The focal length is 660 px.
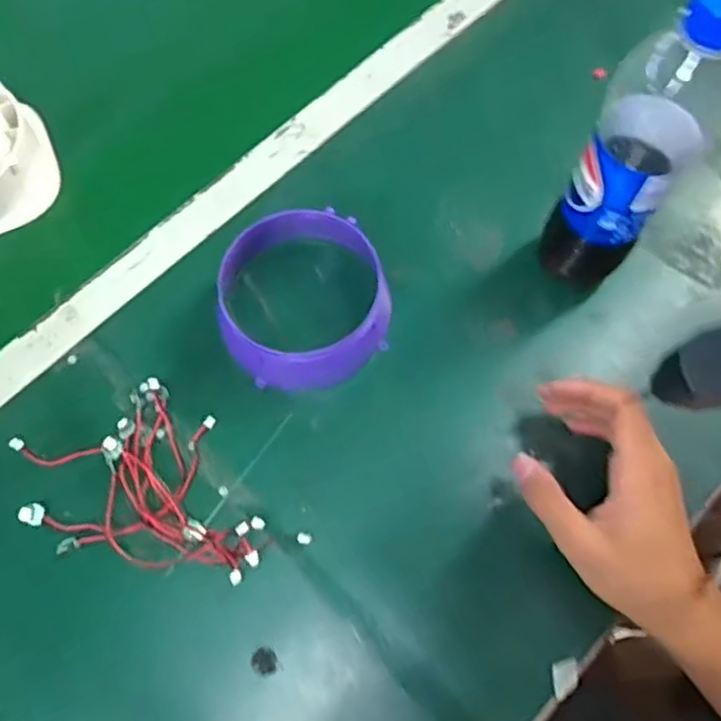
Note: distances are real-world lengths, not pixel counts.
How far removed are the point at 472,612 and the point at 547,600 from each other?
4.8cm

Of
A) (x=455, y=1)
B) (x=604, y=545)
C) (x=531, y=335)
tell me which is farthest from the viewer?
(x=455, y=1)

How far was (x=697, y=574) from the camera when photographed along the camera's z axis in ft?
1.299

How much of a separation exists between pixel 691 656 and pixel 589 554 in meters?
0.081

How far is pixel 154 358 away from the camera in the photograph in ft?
1.591

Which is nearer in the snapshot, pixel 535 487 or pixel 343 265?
pixel 535 487

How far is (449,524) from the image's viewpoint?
1.481ft

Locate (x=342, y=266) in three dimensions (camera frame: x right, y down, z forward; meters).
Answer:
(-0.014, -0.075, 0.520)

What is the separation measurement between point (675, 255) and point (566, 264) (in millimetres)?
93

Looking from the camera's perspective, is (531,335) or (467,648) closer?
(467,648)

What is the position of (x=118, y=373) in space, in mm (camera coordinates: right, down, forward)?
(-179, 9, 482)

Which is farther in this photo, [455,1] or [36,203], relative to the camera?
[455,1]

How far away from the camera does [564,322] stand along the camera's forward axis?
1.689 ft

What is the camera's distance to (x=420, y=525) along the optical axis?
1.478 feet

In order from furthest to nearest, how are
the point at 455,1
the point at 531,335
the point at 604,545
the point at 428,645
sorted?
the point at 455,1 > the point at 531,335 > the point at 428,645 > the point at 604,545

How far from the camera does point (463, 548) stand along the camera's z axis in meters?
0.446

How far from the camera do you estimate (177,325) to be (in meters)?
0.492

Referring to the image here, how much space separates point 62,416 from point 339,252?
0.782ft

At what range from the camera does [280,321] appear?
506mm

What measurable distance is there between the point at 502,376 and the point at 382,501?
5.05 inches

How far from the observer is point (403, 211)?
0.542m

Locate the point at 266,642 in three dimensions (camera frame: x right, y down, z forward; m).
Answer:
(-0.060, 0.177, 0.423)

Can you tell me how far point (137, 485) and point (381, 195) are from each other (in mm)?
296
